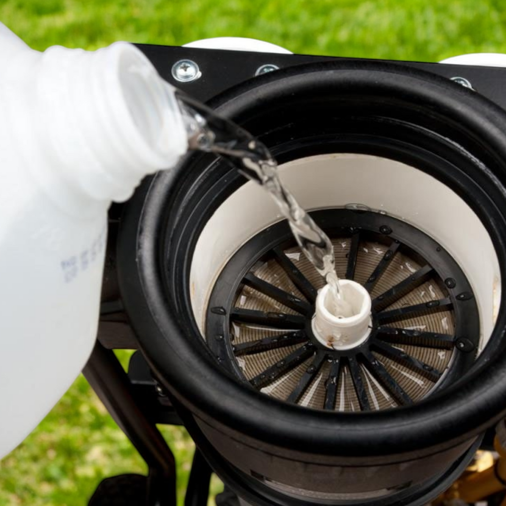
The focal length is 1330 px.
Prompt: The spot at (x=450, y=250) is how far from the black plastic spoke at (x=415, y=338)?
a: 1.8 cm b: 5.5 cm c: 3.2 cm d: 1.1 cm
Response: b

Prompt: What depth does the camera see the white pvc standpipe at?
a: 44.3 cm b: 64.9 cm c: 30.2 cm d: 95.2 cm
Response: b

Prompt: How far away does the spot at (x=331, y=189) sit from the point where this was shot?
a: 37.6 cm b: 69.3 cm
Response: b

